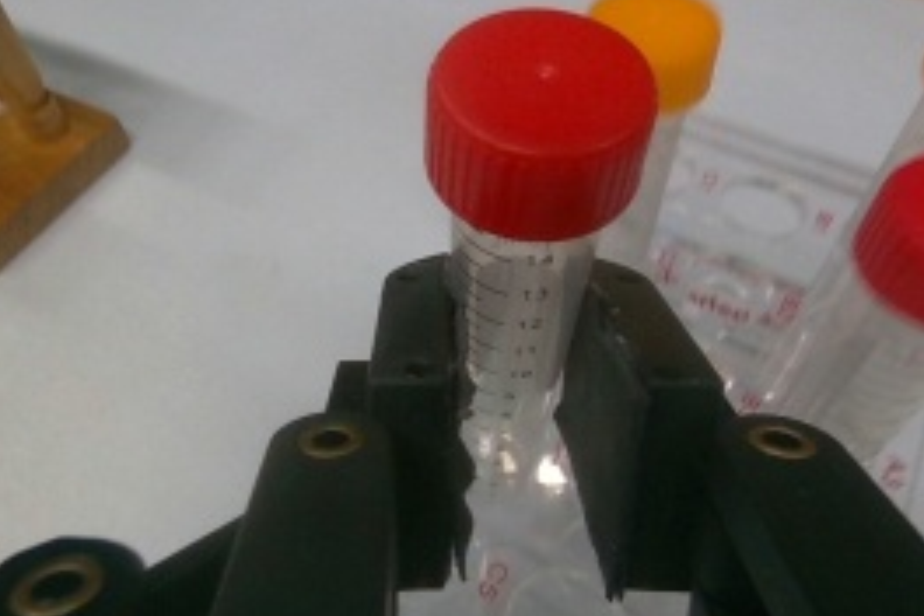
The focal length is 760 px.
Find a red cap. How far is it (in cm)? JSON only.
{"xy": [544, 103], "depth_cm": 5.4}
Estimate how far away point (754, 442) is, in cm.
7.0
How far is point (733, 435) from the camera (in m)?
0.071
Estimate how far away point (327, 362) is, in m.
0.222
